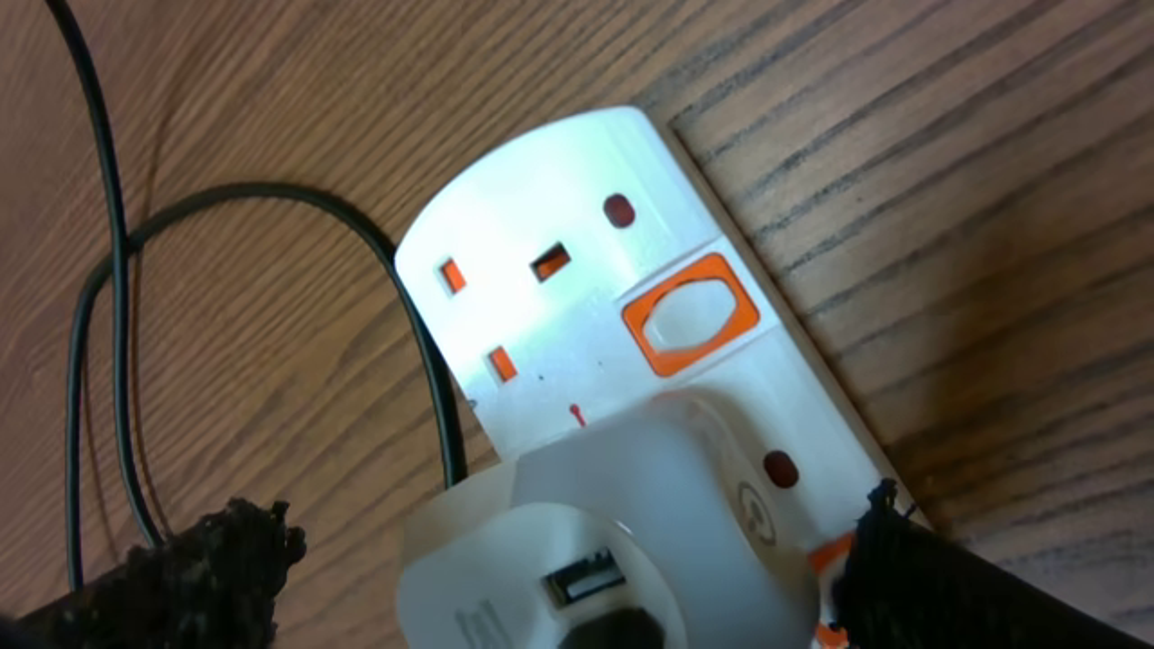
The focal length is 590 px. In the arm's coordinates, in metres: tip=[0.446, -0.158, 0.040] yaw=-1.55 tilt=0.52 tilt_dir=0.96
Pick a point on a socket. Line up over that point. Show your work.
Socket: at (577, 363)
Where the gripper would land: (570, 536)
Offset right in the image ≈ -0.009 m
Offset up in the image ≈ 0.023 m
Image right, in the arm's axes = (cos(yaw), sin(yaw)) = (cos(-1.55), sin(-1.55)) = (0.021, -1.000)
Image up, in the arm's axes = (-sin(yaw), cos(yaw)) = (1.000, 0.021)
Move = offset right * image right + offset up * image up = -0.009 * (0.021, -1.000) + 0.023 * (1.000, 0.021) = (0.023, 0.009) m
Goal = tip + move = (0.446, -0.158) + (0.023, 0.009) = (0.469, -0.149) m
Distance to move = sqrt(0.023^2 + 0.009^2) = 0.025 m
Lined up already (within 0.02 m)? 0.025 >= 0.02, so no
